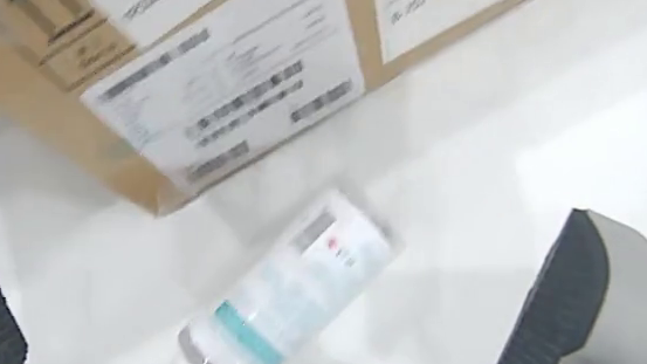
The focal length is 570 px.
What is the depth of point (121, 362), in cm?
26.5
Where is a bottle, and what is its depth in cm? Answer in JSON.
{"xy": [282, 296], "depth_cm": 22.7}
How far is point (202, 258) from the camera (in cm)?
27.1
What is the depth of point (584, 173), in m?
0.23
